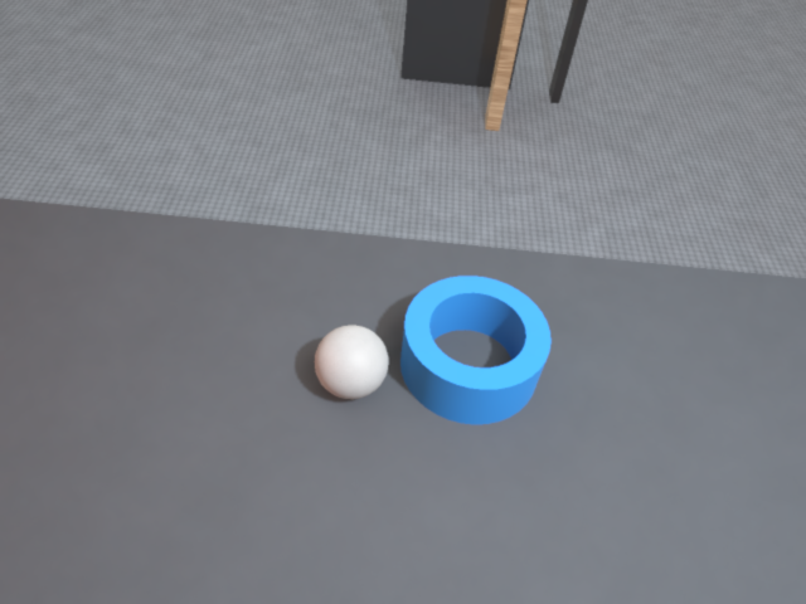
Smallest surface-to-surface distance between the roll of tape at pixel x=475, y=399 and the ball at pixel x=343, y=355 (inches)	0.6
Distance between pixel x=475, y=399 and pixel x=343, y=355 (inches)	4.0
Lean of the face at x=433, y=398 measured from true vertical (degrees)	0
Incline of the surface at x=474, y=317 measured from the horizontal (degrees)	90
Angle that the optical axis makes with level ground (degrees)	48
